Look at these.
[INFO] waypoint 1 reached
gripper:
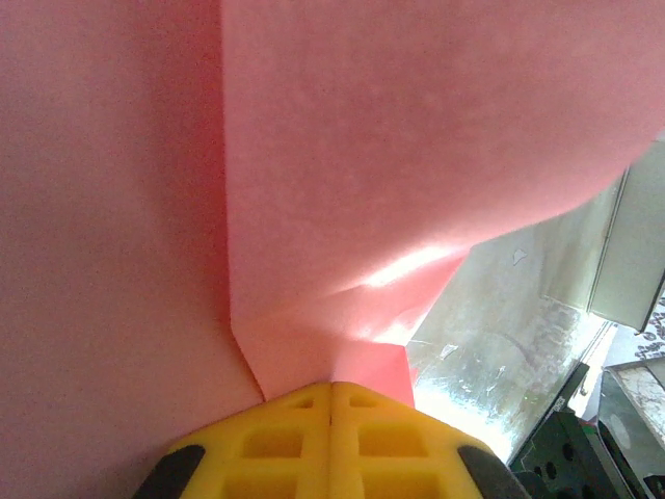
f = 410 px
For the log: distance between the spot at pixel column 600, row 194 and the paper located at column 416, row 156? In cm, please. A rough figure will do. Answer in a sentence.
A straight line from the spot at pixel column 600, row 194 to the paper located at column 416, row 156 would be 22 centimetres long.

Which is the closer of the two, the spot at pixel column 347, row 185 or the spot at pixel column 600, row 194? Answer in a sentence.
Between the spot at pixel column 347, row 185 and the spot at pixel column 600, row 194, the one more in the foreground is the spot at pixel column 347, row 185.

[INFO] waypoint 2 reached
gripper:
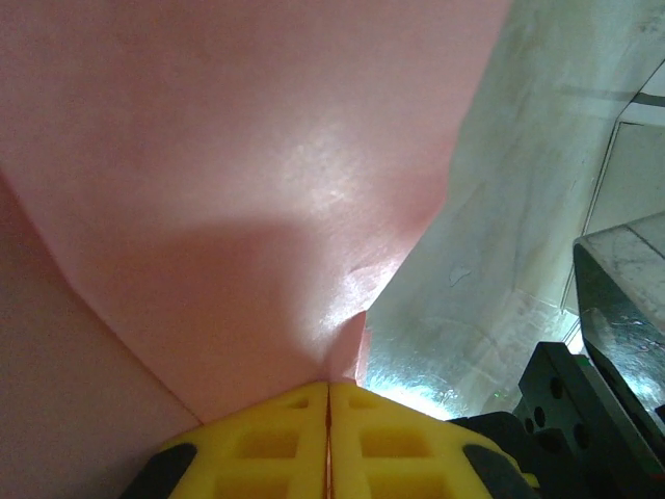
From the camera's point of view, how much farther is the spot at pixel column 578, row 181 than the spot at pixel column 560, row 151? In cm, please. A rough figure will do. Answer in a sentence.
Subtracting the depth of the spot at pixel column 560, row 151 from that of the spot at pixel column 578, row 181 gives 4 centimetres.

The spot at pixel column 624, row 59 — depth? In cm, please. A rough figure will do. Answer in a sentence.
The spot at pixel column 624, row 59 is at a depth of 18 centimetres.

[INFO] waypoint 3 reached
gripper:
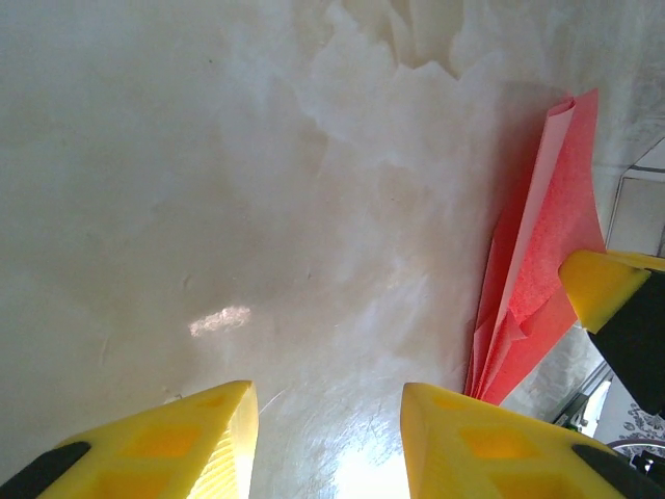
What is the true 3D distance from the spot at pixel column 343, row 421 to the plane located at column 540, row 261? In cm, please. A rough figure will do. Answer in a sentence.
In the real scene, the spot at pixel column 343, row 421 and the plane located at column 540, row 261 are separated by 13 centimetres, point to point.

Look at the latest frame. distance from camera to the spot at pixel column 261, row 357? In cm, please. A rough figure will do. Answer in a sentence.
Seen from the camera, the spot at pixel column 261, row 357 lies at a depth of 11 centimetres.

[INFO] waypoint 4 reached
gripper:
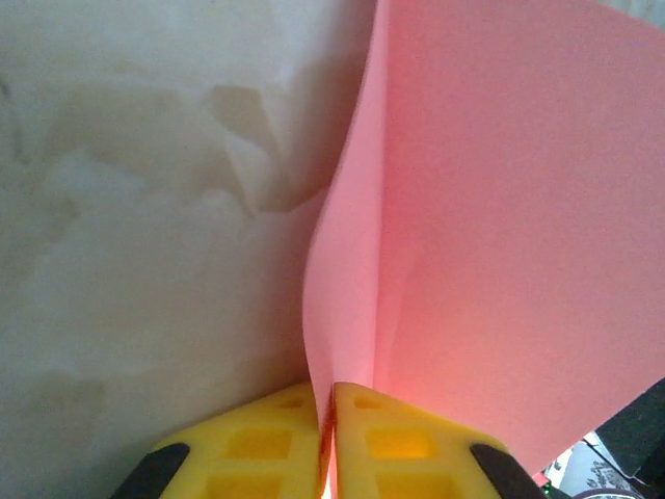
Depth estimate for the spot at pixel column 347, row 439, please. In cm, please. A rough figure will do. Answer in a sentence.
The spot at pixel column 347, row 439 sits 7 centimetres from the camera.

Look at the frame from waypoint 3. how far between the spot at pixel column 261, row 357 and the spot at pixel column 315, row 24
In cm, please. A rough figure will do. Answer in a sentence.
A string stretched from the spot at pixel column 261, row 357 to the spot at pixel column 315, row 24 would measure 9 centimetres.

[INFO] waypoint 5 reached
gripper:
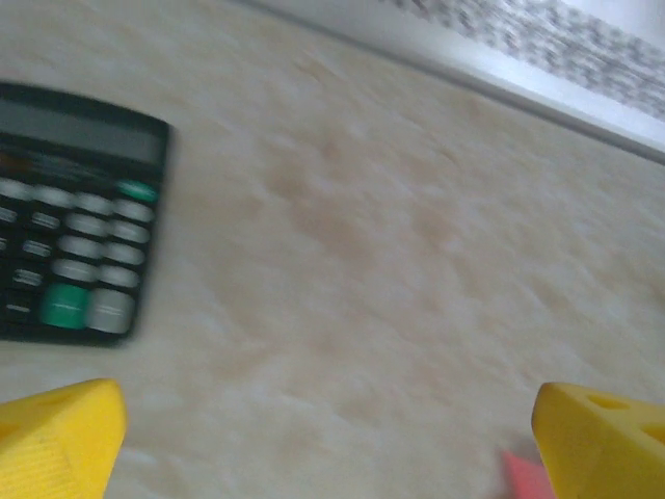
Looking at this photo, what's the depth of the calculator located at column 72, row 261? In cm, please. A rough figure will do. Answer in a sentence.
The picture puts the calculator located at column 72, row 261 at a depth of 23 centimetres.

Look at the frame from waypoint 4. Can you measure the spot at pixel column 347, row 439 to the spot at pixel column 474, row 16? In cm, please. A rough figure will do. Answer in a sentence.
In the real scene, the spot at pixel column 347, row 439 and the spot at pixel column 474, row 16 are separated by 8 centimetres, point to point.

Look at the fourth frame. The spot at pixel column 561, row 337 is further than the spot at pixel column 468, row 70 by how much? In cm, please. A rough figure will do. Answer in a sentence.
The depth offset of the spot at pixel column 561, row 337 relative to the spot at pixel column 468, row 70 is 3 centimetres.

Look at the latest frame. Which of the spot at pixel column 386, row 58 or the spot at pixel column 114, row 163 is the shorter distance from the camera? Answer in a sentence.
Between the spot at pixel column 386, row 58 and the spot at pixel column 114, row 163, the one that comes first in depth is the spot at pixel column 114, row 163.

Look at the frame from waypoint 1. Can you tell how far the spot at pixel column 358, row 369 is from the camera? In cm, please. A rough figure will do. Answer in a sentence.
The camera sees the spot at pixel column 358, row 369 at a depth of 10 centimetres.

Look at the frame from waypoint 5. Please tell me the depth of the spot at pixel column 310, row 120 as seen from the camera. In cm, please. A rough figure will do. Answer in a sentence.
The spot at pixel column 310, row 120 is at a depth of 37 centimetres.

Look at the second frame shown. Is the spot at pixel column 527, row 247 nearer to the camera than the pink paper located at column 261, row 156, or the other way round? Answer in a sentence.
Between the pink paper located at column 261, row 156 and the spot at pixel column 527, row 247, the one more in the foreground is the pink paper located at column 261, row 156.

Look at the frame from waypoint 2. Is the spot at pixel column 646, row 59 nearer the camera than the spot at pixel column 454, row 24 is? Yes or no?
no

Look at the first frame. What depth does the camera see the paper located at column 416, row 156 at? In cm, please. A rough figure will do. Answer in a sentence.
The estimated depth of the paper located at column 416, row 156 from the camera is 7 centimetres.

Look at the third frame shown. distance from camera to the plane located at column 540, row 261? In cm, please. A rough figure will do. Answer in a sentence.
The z-distance from the camera to the plane located at column 540, row 261 is 21 centimetres.

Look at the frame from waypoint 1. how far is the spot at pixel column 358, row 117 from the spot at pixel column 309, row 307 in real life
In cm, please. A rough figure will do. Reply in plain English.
Straight-line distance, the spot at pixel column 309, row 307 to the spot at pixel column 358, row 117: 4 centimetres.

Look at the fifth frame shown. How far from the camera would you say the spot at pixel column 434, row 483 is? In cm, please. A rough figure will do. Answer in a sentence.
The spot at pixel column 434, row 483 is at a depth of 26 centimetres.

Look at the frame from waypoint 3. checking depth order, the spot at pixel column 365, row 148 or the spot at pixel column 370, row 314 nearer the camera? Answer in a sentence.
Of the spot at pixel column 365, row 148 and the spot at pixel column 370, row 314, the camera is closer to the spot at pixel column 365, row 148.

